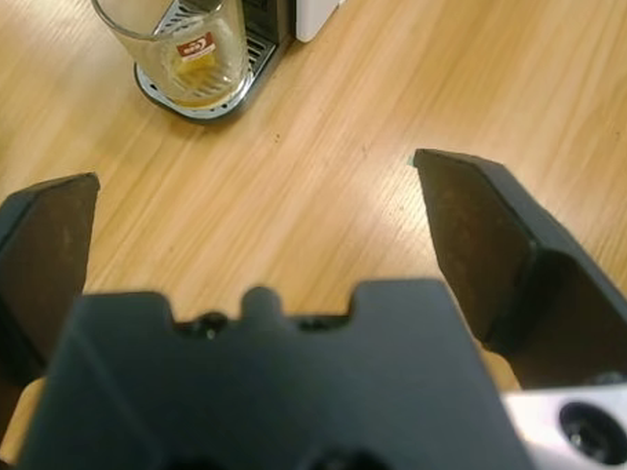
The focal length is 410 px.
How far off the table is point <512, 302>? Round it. 18 cm
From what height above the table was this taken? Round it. 27 cm
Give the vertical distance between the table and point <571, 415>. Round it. 21 cm
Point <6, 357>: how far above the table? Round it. 19 cm
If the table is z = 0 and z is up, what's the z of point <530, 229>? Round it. 19 cm
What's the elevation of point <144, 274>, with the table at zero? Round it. 0 cm
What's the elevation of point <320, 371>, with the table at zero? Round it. 22 cm
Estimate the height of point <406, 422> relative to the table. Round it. 22 cm
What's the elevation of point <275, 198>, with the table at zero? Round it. 0 cm
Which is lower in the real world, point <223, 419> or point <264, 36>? Point <264, 36>
